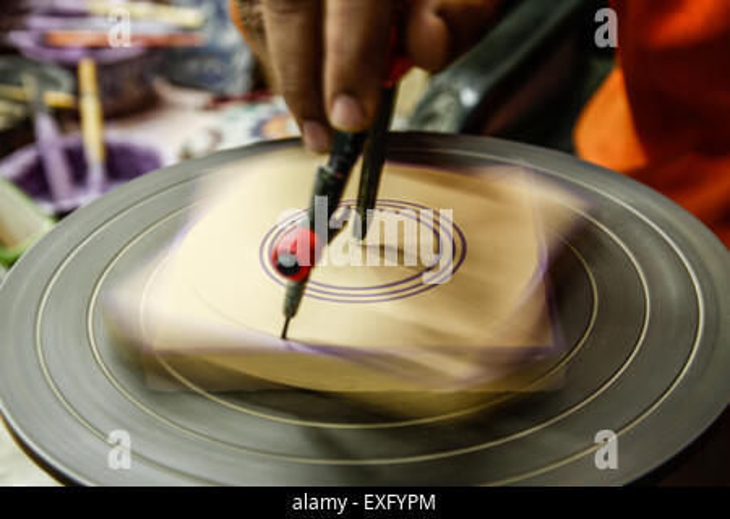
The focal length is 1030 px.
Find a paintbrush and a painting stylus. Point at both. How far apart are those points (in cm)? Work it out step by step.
Paintbrush: at (91, 127), depth ≈ 83.2 cm
Painting stylus: at (307, 235), depth ≈ 43.1 cm
Offset across the image ≈ 21.9 cm
Depth offset = 83.2 − 43.1 = 40.1 cm
Distance = √(offset across the image² + depth offset²) = √(21.9² + 40.1²) = 45.7 cm
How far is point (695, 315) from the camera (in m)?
0.448
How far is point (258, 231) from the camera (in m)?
0.495
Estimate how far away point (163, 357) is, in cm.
43.6
